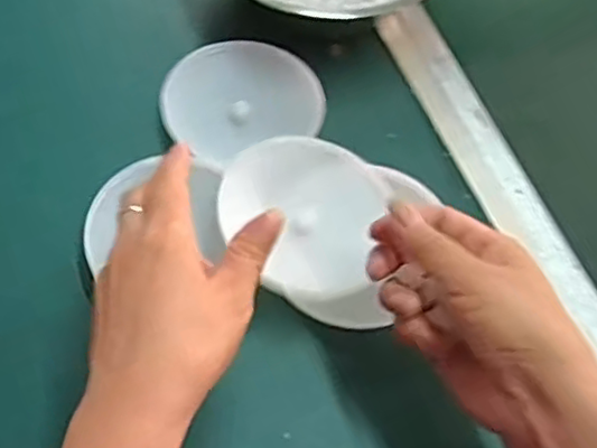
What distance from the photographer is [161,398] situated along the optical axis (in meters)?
0.306

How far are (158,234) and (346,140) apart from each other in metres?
0.249

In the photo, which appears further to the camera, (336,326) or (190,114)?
(190,114)

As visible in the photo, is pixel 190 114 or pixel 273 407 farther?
pixel 190 114

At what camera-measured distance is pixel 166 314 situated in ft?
1.042

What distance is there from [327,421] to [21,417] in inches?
8.58

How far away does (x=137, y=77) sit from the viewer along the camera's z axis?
0.539m

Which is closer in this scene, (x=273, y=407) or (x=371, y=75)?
(x=273, y=407)

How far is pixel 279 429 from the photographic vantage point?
429 mm

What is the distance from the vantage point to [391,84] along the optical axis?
22.84 inches

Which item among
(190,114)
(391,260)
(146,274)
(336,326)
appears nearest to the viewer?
(146,274)

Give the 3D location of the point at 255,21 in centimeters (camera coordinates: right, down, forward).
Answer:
(-3.5, -16.2, 58.1)

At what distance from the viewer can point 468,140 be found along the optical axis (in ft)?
1.821

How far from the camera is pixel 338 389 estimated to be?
0.440 m

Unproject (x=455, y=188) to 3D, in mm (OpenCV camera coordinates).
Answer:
(106, -25, 529)

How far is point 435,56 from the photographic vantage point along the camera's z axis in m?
0.593

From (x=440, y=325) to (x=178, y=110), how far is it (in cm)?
24.3

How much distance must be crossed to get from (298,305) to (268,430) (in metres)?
0.077

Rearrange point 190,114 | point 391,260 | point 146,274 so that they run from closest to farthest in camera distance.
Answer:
point 146,274, point 391,260, point 190,114

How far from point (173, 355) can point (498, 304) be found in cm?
14.8

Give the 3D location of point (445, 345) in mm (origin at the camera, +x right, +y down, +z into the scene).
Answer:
(69, 59, 375)

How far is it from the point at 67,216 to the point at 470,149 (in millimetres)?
296

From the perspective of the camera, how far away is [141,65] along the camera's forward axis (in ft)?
1.791
